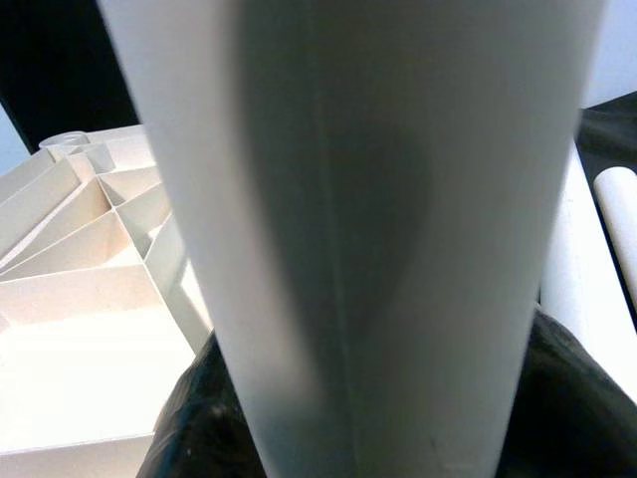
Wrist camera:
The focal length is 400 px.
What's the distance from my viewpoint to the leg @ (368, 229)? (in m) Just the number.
0.047

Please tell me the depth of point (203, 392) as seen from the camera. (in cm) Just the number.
6.2

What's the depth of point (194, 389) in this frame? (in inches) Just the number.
2.5

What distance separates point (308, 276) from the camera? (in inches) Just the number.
2.0

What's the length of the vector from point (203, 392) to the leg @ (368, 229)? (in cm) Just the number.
3.7

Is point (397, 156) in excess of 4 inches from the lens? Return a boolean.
false

